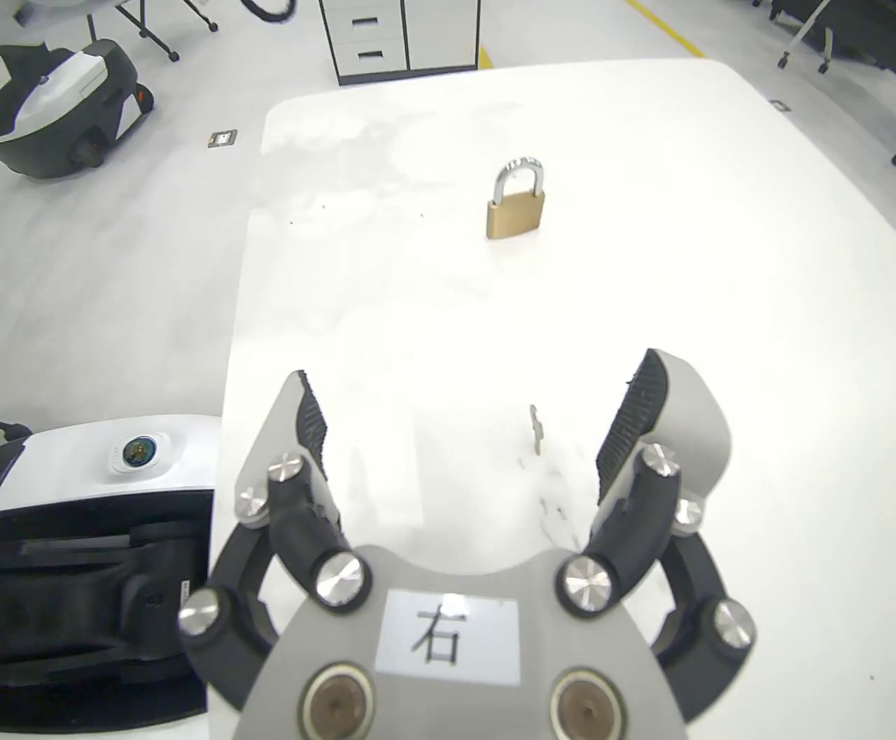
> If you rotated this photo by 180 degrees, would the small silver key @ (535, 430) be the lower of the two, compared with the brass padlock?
no
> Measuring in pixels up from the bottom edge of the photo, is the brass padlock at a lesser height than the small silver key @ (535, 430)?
no
